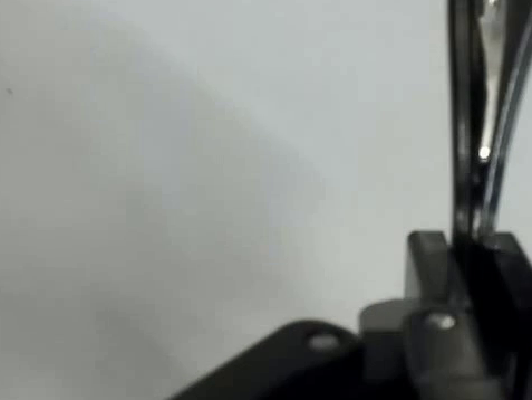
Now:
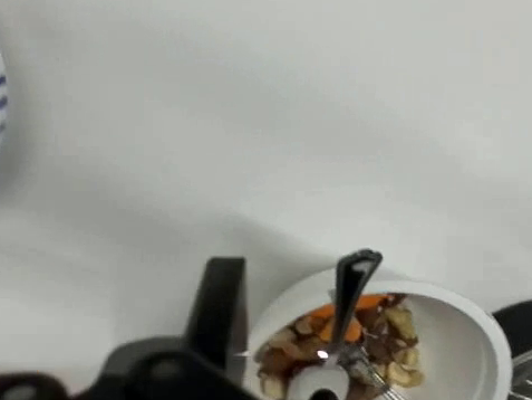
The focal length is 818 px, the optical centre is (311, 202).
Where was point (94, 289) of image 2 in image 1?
out of view
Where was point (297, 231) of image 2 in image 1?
hidden
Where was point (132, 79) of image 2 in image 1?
[104, 77]
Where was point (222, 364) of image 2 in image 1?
on the gripper
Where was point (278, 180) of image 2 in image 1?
[286, 270]
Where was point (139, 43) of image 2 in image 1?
[124, 24]
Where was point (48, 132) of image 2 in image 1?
out of view
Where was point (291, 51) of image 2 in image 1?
[335, 77]
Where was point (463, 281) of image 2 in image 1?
out of view
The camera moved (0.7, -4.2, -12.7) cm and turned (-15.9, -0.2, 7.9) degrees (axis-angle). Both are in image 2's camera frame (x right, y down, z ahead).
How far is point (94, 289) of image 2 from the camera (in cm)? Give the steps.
Same point in image 1: out of view, so can't triangulate
Depth by eye ≈ 41.5 cm
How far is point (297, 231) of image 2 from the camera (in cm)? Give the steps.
Same point in image 1: hidden, so can't triangulate
Depth by eye ≈ 41.9 cm
